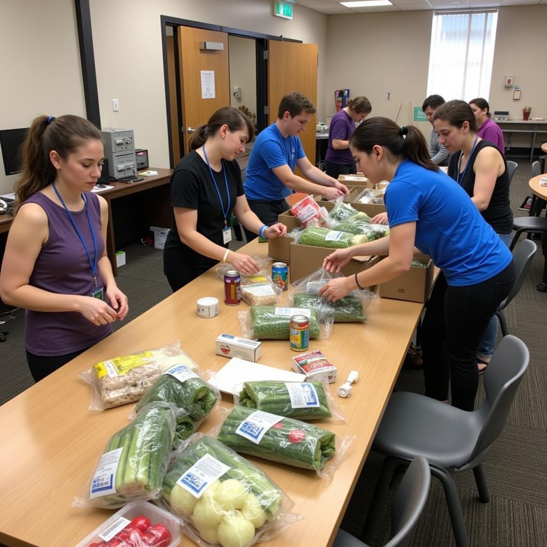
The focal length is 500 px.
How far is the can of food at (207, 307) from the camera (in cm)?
188.3
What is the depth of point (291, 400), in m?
1.28
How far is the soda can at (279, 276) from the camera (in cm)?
210.5
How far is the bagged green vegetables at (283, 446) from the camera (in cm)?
113.9
